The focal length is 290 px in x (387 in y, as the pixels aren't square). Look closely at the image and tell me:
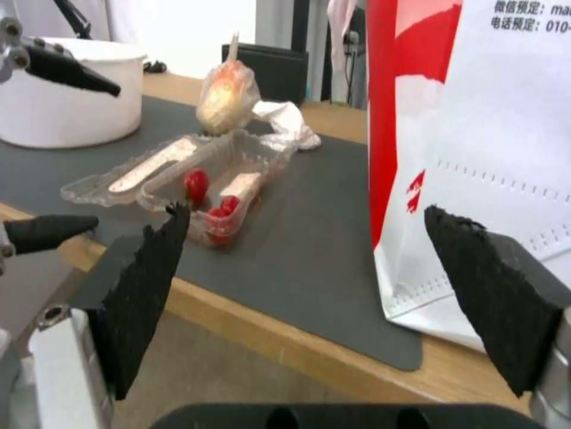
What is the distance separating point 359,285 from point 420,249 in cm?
6.5

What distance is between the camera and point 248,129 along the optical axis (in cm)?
53.6

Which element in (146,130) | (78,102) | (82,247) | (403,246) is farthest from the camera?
(146,130)

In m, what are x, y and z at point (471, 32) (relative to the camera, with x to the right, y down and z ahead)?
(0.103, -0.077, 0.160)

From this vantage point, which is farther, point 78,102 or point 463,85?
point 78,102

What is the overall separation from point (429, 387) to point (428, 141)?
11.8cm

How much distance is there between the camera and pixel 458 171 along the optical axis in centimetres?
17.8

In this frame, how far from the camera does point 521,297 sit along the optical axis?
0.264 feet

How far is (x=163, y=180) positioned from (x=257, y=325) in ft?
0.539

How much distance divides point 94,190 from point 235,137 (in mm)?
191

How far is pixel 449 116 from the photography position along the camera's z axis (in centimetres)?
17.5

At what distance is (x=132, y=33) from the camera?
0.991m

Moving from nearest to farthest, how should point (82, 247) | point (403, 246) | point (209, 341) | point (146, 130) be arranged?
point (403, 246), point (82, 247), point (146, 130), point (209, 341)

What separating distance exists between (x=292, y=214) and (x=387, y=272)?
12.8 cm

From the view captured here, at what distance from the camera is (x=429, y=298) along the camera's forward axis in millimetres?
201

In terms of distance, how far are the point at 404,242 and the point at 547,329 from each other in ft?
0.430

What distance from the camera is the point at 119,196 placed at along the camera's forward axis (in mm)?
297

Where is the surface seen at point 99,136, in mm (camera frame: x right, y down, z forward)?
(-276, -87, 421)

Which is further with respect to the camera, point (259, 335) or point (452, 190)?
point (259, 335)

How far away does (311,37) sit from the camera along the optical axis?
1.169 metres

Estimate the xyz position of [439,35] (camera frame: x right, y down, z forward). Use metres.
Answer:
(0.091, -0.081, 0.171)

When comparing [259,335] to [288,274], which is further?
[288,274]

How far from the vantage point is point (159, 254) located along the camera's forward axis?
102 millimetres
